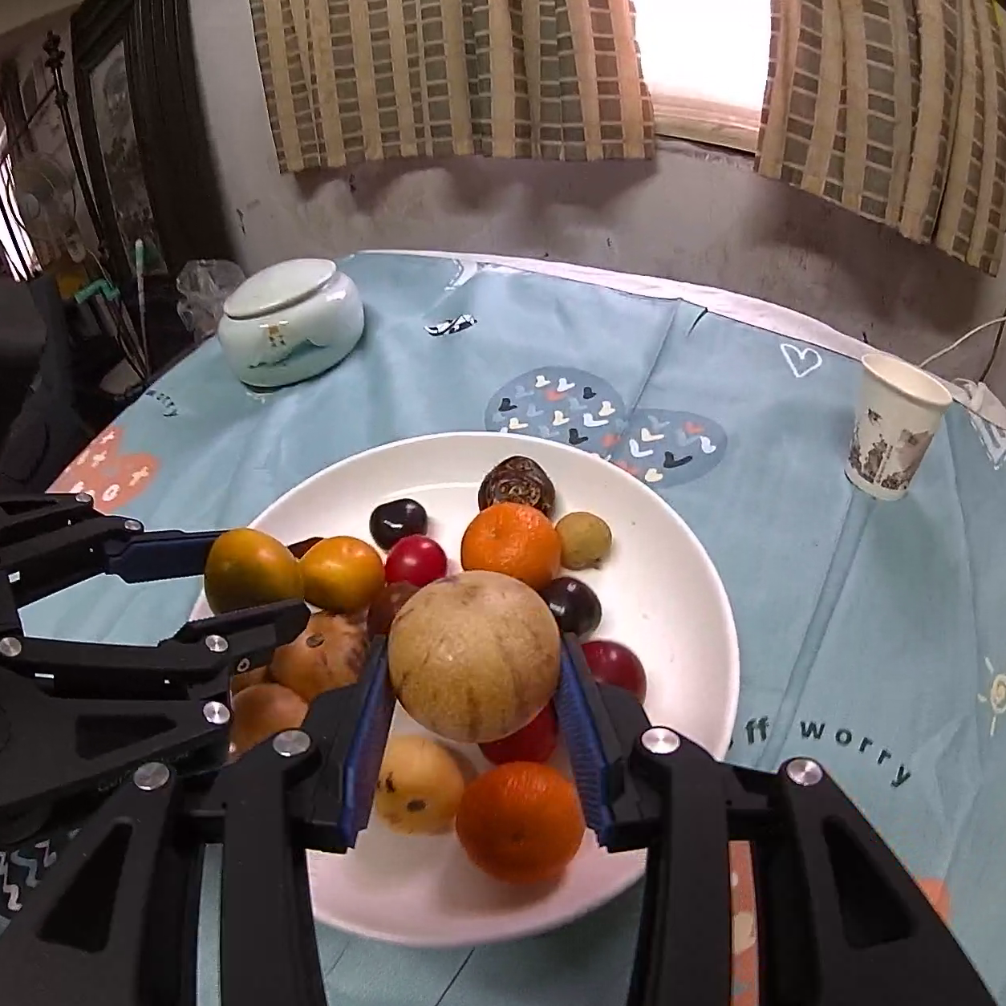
In reality, the pale tan round fruit at [473, 658] is 0.039 m wide.
The Euclidean distance from the paper cup at [893, 430] to the small red fruit at [416, 560] measures 0.298 m.
Seen from the camera, the pale tan round fruit at [473, 658] lies at a depth of 0.099 m.
Between the yellow spotted fruit at [419, 780] and the pale tan round fruit at [473, 658], the distance is 0.083 m.
